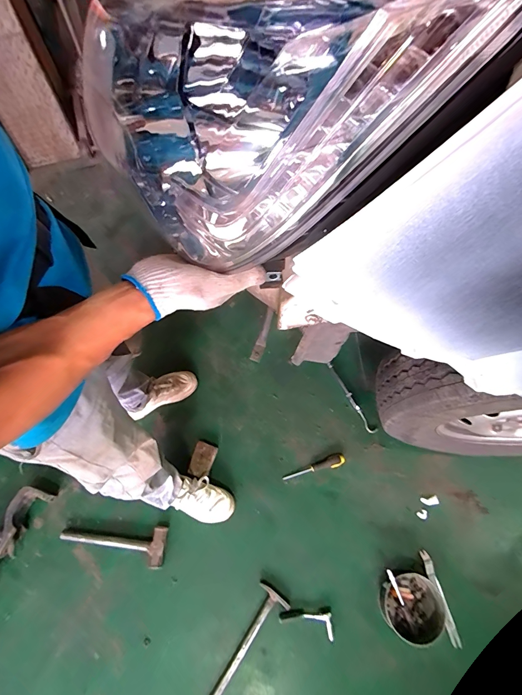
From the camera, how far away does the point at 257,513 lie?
42.61 inches

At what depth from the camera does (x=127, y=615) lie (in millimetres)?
973

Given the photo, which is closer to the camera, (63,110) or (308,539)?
(308,539)

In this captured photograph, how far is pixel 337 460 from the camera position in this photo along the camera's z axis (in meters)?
1.133

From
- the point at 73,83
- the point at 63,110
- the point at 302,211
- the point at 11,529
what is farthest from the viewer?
the point at 73,83

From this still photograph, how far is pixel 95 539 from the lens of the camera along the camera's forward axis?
1040 millimetres

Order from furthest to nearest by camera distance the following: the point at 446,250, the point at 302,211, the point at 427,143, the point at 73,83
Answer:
the point at 73,83
the point at 302,211
the point at 446,250
the point at 427,143

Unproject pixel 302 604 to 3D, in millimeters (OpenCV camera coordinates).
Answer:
(115, 714, 963)

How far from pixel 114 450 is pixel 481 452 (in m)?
1.041

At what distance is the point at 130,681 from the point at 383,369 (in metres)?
1.038

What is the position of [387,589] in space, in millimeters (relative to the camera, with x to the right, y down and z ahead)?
(345, 664, 952)

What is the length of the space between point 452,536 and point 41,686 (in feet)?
3.901

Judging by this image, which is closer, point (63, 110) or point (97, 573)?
point (97, 573)

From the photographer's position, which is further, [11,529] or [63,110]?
[63,110]

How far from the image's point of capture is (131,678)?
896mm

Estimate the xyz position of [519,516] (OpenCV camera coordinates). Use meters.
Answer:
(0.816, 0.534, 1.104)

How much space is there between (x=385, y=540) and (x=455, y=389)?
1.934 feet

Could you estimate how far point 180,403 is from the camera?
1253 millimetres

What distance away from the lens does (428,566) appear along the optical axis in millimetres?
989

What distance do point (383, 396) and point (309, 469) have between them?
15.19 inches

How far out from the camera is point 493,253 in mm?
293

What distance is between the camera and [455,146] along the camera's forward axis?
0.768ft

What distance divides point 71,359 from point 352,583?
1014 millimetres
